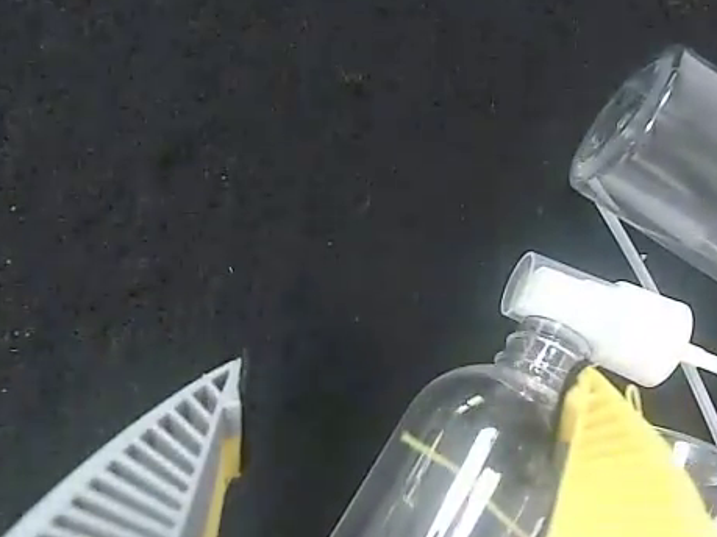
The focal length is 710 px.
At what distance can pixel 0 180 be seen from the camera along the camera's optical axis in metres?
0.173

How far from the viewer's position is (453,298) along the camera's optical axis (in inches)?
7.36

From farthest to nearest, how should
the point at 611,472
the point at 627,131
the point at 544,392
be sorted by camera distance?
1. the point at 627,131
2. the point at 544,392
3. the point at 611,472

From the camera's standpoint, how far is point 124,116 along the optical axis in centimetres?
18.3

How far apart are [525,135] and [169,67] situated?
0.100 meters

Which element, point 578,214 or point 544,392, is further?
point 578,214

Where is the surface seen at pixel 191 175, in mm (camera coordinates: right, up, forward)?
(-43, 24, 182)

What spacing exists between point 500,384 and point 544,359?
0.011m

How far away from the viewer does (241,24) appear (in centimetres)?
19.6

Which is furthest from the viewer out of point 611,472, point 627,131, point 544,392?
point 627,131

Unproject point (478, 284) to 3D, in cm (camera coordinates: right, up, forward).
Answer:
(3.2, -0.4, 18.9)

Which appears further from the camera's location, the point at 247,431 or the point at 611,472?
the point at 247,431

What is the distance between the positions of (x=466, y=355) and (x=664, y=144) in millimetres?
68

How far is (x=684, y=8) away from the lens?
22.6 centimetres

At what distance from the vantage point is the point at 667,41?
0.221 m

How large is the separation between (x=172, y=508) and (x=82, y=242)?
93 millimetres

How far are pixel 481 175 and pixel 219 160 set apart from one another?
72mm

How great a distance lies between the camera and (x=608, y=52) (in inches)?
8.51

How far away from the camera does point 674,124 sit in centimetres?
16.5

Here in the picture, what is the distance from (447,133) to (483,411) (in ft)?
0.292

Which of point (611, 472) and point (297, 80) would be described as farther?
point (297, 80)

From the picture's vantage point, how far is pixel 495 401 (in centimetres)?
14.1

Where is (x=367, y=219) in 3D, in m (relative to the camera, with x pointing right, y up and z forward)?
(0.002, 0.013, 0.188)
